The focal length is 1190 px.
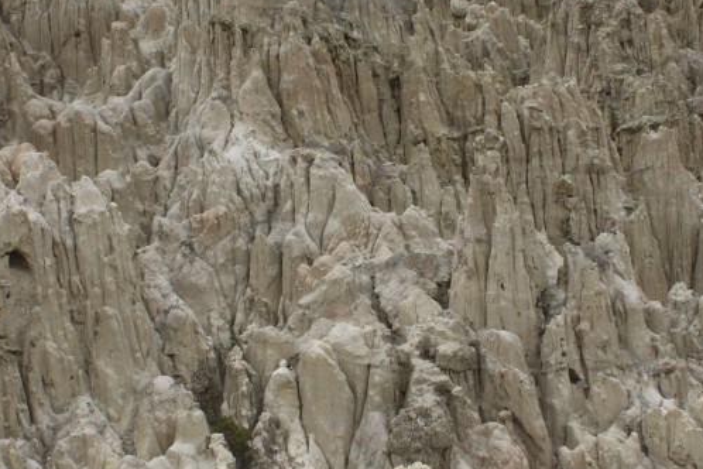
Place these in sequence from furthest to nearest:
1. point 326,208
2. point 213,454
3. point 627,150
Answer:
point 627,150 > point 326,208 > point 213,454

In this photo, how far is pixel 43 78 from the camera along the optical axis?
133ft

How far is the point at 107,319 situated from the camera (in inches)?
1149

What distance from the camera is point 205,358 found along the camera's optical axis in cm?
3077

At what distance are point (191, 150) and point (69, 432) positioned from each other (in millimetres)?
10803

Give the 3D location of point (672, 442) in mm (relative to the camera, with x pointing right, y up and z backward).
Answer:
(8210, -5309, -30753)

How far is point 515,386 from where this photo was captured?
31.3 m

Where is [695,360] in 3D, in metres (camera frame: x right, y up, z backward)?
(9.78, -3.58, -34.09)

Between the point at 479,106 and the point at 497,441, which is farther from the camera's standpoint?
the point at 479,106

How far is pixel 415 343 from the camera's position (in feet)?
101

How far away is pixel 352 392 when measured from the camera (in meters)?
30.1

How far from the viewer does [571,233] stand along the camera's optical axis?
3647 cm

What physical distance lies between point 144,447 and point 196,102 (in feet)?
43.2

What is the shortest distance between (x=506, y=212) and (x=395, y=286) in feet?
12.6

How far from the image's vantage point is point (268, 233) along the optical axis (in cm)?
3354

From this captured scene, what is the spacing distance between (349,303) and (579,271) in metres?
6.94

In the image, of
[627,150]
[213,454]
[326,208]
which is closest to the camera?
[213,454]

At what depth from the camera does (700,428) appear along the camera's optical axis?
31084 mm

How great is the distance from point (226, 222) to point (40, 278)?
6.13 m

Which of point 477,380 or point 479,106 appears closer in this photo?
point 477,380

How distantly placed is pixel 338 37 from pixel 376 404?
14.5 metres

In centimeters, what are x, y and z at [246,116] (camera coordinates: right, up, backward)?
(-320, 359, -3604)
